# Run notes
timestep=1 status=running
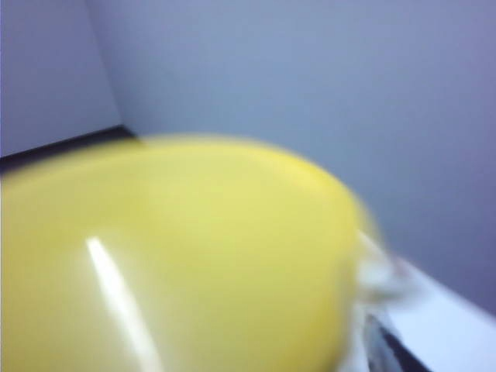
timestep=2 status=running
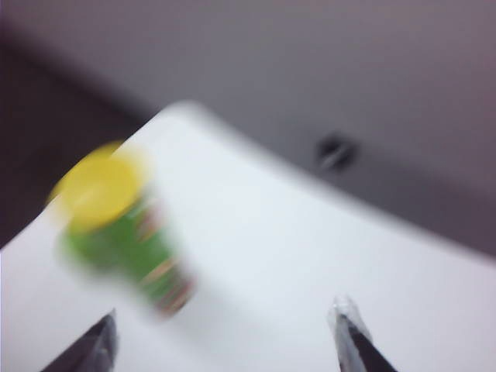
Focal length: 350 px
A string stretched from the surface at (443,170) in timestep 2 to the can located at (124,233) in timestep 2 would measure 0.75 m.
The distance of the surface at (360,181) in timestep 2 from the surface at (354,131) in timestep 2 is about 0.17 m.
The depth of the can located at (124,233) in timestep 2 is 0.27 m.
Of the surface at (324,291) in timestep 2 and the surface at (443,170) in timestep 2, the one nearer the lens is the surface at (324,291) in timestep 2.
